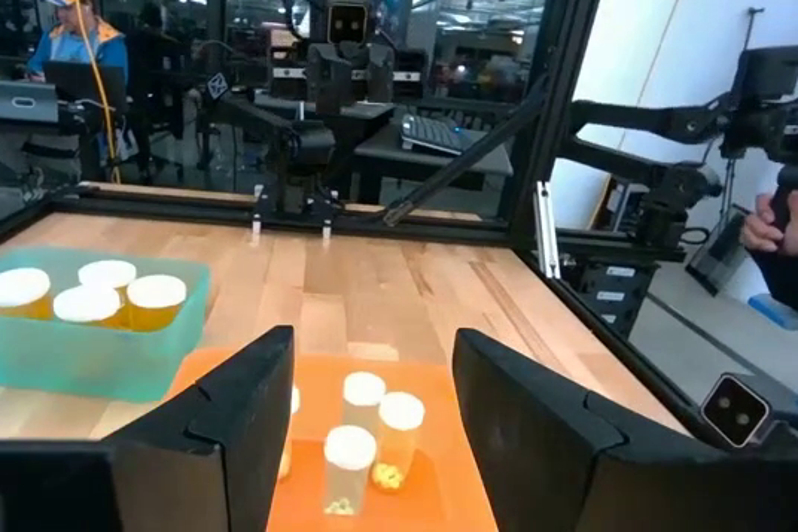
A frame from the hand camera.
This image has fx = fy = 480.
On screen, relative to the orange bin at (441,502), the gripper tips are higher.
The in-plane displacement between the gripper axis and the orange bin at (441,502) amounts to 6.1 cm to the right and 19.4 cm down.
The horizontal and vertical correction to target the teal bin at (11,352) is 24.8 cm to the left and 12.3 cm down.
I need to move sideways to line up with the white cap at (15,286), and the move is 25.7 cm to the left.
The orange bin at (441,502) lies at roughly 31.2 cm from the camera.
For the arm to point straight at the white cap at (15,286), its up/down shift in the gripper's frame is 8.5 cm down.
